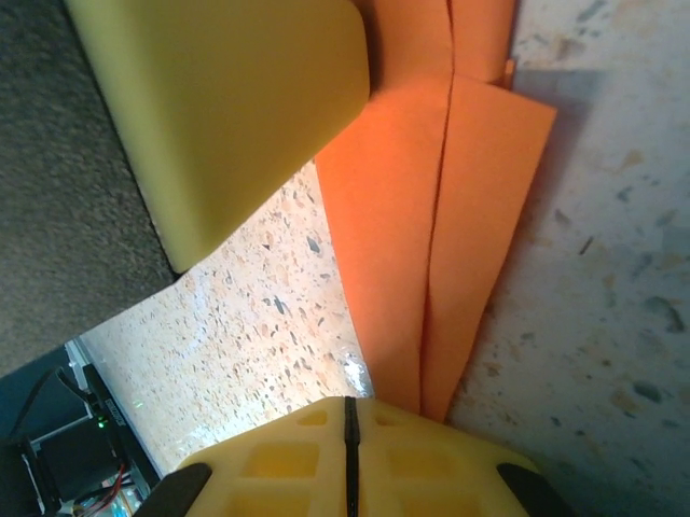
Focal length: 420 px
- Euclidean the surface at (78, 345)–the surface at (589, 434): 582 mm
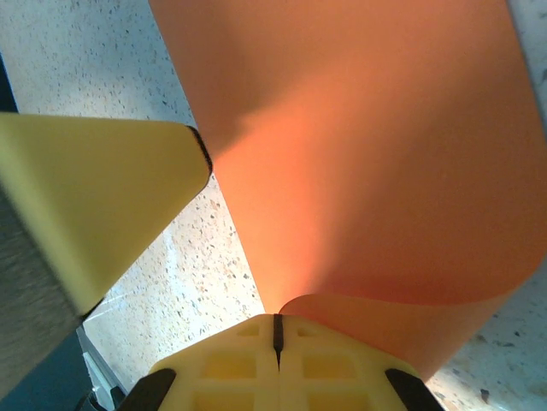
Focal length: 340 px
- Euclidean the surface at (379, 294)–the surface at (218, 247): 81 mm
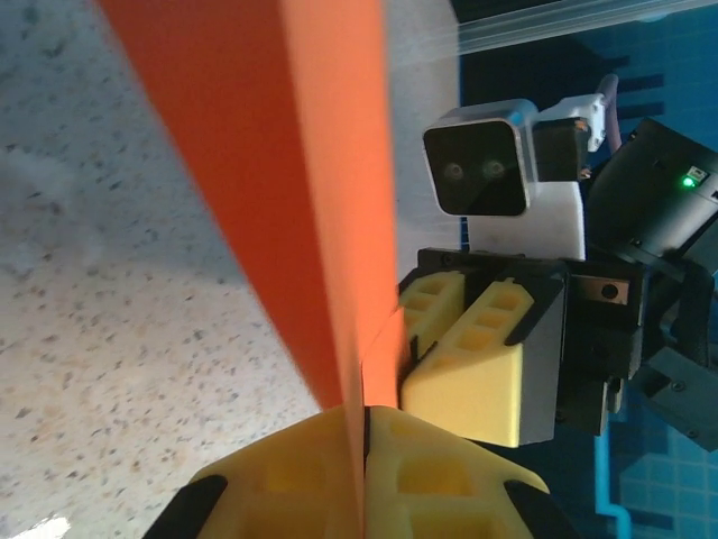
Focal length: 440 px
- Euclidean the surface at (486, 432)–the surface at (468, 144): 107 mm
